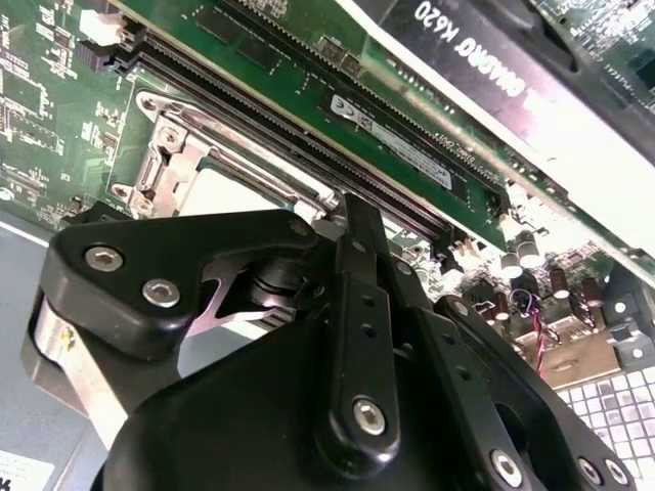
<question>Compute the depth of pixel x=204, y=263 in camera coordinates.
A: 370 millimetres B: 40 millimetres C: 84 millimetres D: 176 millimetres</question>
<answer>C</answer>
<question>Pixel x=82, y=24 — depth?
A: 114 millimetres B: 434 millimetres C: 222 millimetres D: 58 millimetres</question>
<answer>A</answer>
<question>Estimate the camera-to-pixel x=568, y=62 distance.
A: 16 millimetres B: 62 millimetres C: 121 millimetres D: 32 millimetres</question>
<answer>B</answer>
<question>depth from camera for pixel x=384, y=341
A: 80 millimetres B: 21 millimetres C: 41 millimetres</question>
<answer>A</answer>
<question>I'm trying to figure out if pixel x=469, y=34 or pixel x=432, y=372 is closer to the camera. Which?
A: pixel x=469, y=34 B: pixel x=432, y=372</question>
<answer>A</answer>
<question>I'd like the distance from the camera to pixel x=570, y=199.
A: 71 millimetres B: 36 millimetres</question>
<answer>A</answer>
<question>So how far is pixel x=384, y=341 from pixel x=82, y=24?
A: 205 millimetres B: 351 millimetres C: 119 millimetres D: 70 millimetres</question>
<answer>C</answer>
